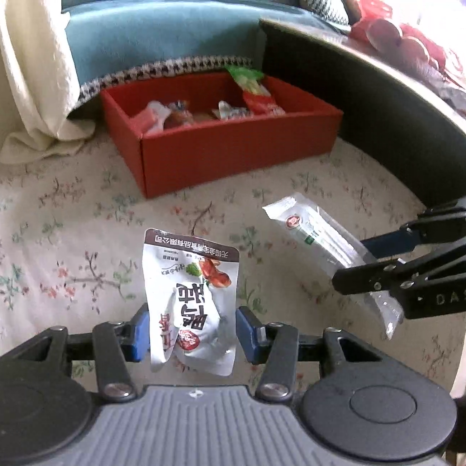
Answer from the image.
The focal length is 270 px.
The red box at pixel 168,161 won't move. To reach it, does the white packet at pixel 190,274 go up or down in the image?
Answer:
up
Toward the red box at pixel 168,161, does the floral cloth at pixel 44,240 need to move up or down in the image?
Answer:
up
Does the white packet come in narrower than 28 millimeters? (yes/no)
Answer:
No.
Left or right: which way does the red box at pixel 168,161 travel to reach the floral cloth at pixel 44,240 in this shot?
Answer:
left
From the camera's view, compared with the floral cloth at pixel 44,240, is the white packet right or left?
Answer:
right
